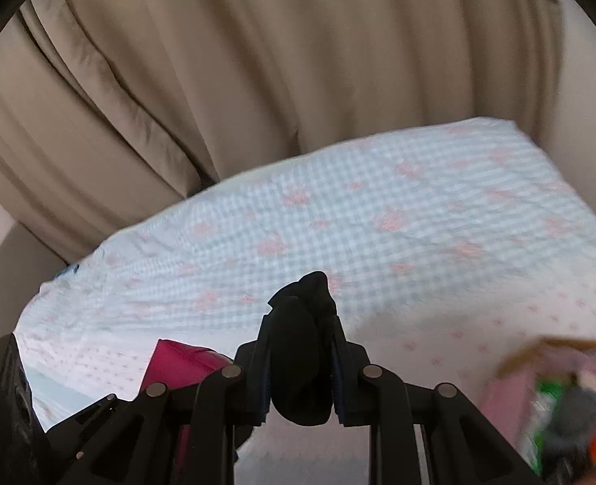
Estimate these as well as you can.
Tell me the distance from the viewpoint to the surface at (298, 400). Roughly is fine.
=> 0.08 m
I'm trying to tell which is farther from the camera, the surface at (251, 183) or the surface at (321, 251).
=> The surface at (251, 183)
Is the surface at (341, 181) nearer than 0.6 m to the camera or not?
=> Yes
